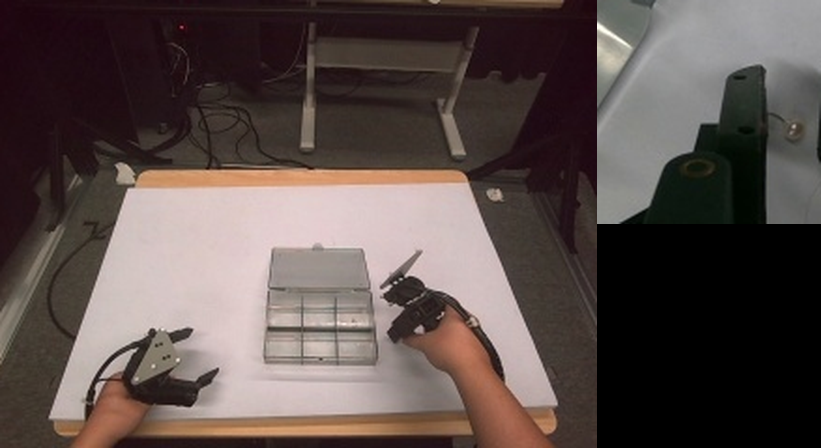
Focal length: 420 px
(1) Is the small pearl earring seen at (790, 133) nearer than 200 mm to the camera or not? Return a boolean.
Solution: true
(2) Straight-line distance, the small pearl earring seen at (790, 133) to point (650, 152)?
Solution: 39 mm
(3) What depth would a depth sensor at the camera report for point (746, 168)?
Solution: 71 mm
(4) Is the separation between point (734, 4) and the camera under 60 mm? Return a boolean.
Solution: false
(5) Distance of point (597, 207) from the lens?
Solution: 128 mm
